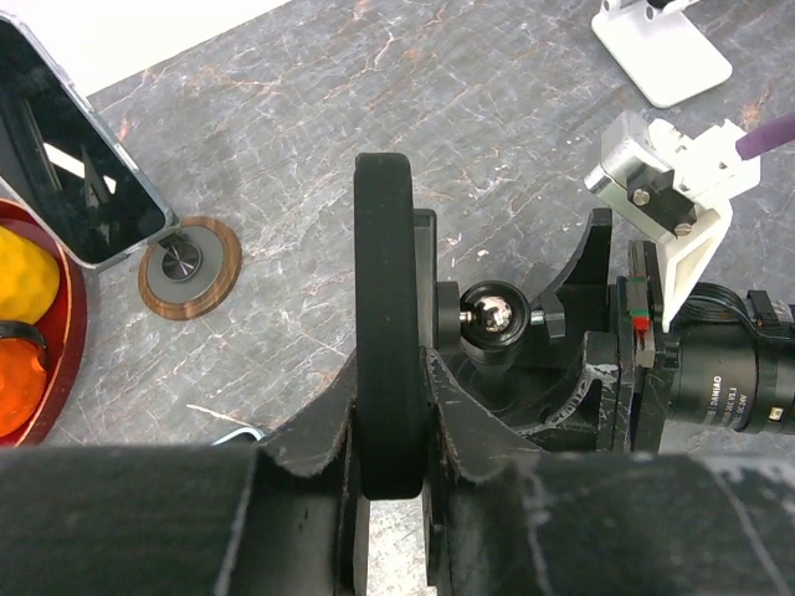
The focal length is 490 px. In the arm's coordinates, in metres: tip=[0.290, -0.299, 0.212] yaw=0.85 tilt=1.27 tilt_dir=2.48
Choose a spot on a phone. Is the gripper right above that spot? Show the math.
Phone: pixel (67, 168)
Going straight down, the gripper lands at: (399, 360)
Offset right in the picture: about -0.232 m
Offset up in the picture: about 0.156 m
Picture right, in the arm's axes = (cos(yaw), sin(yaw)) = (cos(0.85), sin(0.85)) = (0.660, 0.751)
Picture up, in the arm's axes = (-sin(yaw), cos(yaw)) = (-0.751, 0.660)
Move = offset right * picture right + offset up * picture up = -0.232 * (0.660, 0.751) + 0.156 * (-0.751, 0.660) = (-0.270, -0.071) m
New position = tip + move = (0.290, -0.299) + (-0.270, -0.071) = (0.020, -0.370) m
Distance to move = sqrt((-0.270)^2 + (-0.071)^2) = 0.279 m
Lined up (within 0.02 m)? 0.279 >= 0.02, so no
